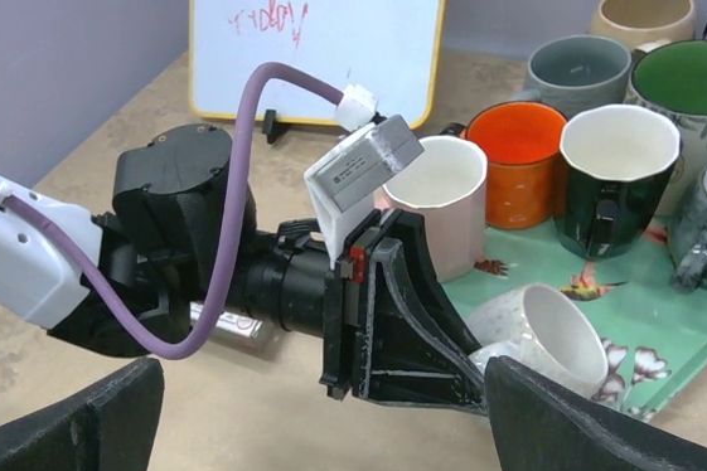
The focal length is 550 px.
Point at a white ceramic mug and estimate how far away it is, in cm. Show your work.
Position in the image: (532, 328)
Edges: (469, 315), (606, 351)
Apparent size = √((606 - 469)² + (351 - 315)²) = 142 px
Real size ≈ 9.8 cm
Distance from the camera = focal length · real size / apparent size = 550 · 9.8 / 142 = 38.0 cm
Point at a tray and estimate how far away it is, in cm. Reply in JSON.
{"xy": [666, 330], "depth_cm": 43.5}
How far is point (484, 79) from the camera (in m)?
0.670
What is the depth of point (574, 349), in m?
0.373
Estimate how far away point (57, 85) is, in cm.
76.5
